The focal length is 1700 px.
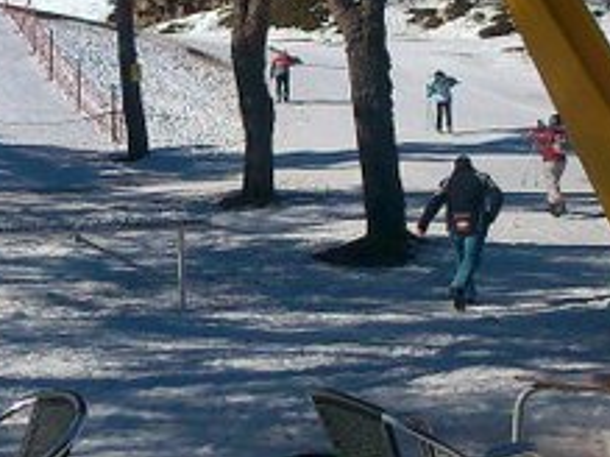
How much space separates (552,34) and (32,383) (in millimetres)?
4824

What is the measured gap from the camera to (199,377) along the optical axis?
12.3m

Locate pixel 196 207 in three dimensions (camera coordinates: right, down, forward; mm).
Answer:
(-1578, -303, 24765)

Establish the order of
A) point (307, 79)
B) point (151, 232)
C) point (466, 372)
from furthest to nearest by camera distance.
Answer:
1. point (307, 79)
2. point (151, 232)
3. point (466, 372)

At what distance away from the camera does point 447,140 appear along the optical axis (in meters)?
34.6

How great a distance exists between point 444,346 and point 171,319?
2.52 m

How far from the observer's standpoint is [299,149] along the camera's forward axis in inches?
1352

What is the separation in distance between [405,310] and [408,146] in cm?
1811

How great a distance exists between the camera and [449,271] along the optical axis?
58.6 feet

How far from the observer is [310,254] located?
1893 centimetres

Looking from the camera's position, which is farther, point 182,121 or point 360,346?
point 182,121

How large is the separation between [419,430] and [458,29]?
5631 cm

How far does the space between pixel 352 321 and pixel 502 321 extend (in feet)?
4.20

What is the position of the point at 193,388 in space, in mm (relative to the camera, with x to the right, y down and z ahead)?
(-780, 1123, 11936)

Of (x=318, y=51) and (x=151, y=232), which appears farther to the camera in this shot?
(x=318, y=51)

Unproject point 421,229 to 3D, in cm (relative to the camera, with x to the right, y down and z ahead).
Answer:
(120, 1, 1799)

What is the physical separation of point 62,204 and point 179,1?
49.3 m

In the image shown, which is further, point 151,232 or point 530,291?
point 151,232

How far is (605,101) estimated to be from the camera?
29.5 feet

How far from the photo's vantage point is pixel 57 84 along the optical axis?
4303 centimetres

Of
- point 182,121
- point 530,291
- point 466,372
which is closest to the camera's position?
point 466,372

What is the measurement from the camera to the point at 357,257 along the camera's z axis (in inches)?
718

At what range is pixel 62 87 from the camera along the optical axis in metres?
42.7
